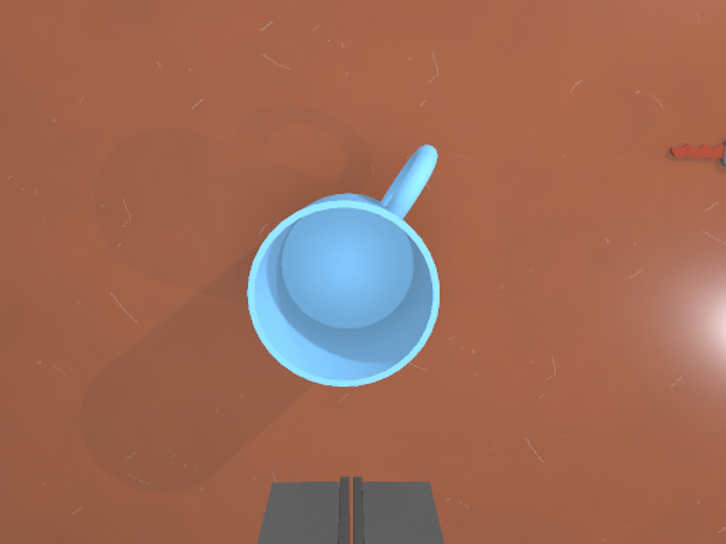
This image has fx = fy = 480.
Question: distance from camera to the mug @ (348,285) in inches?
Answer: Around 11.4 inches.

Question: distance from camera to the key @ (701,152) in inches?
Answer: Around 10.9 inches.

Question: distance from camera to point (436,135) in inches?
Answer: Around 10.9 inches.

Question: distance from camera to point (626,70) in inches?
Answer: Around 10.6 inches.

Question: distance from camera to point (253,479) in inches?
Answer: Around 12.6 inches.

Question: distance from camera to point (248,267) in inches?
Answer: Around 11.4 inches.

